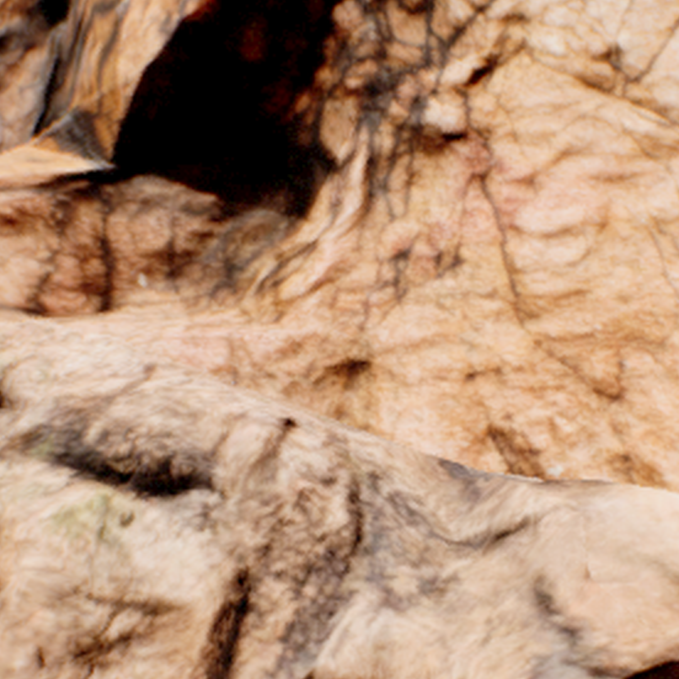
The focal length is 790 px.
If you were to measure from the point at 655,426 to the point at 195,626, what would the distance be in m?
6.79

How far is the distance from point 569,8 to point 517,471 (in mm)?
8843

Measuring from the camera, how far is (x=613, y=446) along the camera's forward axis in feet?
28.4

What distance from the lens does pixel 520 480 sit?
13.5 ft

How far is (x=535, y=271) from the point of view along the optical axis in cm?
1056

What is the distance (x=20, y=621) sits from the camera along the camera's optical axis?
3628mm

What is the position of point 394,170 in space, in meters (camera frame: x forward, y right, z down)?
(12.17, 0.90, -2.35)

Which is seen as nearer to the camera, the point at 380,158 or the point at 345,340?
the point at 345,340

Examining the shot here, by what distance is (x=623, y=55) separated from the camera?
43.4ft

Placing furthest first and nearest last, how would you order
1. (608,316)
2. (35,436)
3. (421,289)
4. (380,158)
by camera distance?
(380,158)
(421,289)
(608,316)
(35,436)

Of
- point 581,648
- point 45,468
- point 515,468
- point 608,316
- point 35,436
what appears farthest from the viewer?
point 608,316

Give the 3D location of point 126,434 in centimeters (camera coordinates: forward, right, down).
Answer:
(449, -114, 56)

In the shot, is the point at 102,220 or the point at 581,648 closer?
the point at 581,648

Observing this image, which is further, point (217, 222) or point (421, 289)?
point (217, 222)

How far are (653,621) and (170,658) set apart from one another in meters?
2.15

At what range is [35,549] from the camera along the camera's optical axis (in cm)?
412

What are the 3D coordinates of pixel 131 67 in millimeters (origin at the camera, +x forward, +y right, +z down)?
(13422, -2997, -3915)

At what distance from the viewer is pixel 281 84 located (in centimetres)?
1354

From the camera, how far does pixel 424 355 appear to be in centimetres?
981

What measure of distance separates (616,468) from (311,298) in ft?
15.2

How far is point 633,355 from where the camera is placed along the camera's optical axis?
9.44 meters

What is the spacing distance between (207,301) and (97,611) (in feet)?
28.3

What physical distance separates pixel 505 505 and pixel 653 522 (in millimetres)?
890
